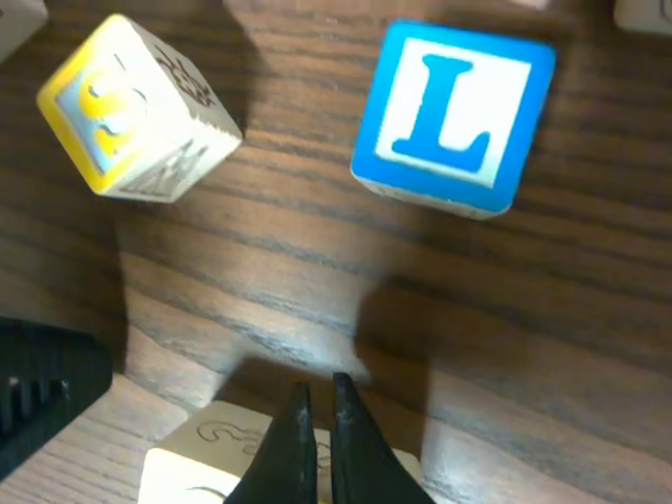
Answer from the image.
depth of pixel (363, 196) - 12 centimetres.
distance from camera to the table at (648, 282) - 11 centimetres.
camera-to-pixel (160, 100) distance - 10 centimetres.
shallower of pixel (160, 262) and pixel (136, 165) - Pixel (136, 165).
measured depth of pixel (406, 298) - 12 centimetres.
